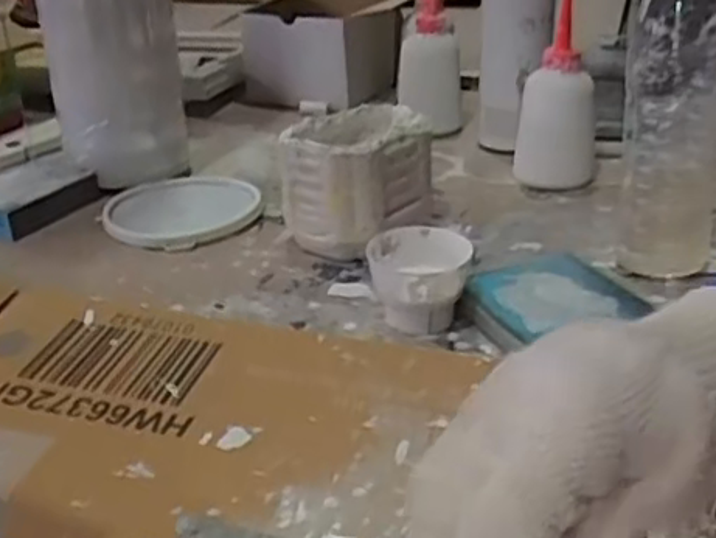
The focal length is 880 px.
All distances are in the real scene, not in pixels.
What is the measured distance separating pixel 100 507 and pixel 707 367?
26.9 centimetres

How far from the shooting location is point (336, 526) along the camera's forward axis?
0.385 m

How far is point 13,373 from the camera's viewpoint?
0.485 meters

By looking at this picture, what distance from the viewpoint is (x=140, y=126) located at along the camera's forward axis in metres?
0.747

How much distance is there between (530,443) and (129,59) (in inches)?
22.32

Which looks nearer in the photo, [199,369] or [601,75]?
[199,369]

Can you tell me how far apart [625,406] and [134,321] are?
0.351 meters

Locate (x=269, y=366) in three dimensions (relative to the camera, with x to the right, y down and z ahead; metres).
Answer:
(-0.049, 0.054, 0.487)

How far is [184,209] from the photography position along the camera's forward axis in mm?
738

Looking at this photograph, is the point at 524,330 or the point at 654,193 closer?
the point at 524,330

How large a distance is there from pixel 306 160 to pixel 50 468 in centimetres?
27.0

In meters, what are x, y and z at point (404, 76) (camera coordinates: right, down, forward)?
(0.046, -0.189, 0.870)

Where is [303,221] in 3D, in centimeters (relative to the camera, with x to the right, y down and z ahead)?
(-3.9, -3.4, 62.7)

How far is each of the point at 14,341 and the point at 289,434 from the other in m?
0.187

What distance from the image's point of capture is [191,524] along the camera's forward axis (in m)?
0.386

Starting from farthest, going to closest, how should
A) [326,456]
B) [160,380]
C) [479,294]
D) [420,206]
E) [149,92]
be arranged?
[149,92] > [420,206] > [479,294] > [160,380] > [326,456]

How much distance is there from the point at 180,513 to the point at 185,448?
0.147 ft

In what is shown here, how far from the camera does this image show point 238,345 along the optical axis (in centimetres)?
49.9

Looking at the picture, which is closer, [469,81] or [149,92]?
[149,92]

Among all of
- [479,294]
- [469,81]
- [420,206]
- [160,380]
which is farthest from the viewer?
[469,81]

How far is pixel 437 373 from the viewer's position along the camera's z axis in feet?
1.561

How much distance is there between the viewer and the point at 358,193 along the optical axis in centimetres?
59.2

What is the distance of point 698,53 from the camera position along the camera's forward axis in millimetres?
558
